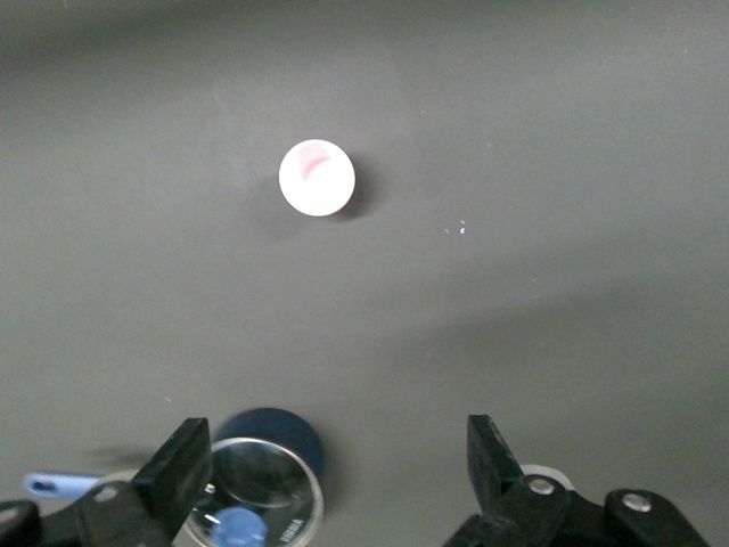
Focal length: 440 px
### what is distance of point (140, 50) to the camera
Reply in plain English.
It's roughly 0.496 m from the lens.

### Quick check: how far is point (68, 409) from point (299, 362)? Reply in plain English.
About 0.318 m.

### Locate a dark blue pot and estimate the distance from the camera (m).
(275, 438), 0.524 m

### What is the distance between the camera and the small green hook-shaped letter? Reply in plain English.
No small green hook-shaped letter in view, so I can't say.

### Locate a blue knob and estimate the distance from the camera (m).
(237, 528), 0.523 m

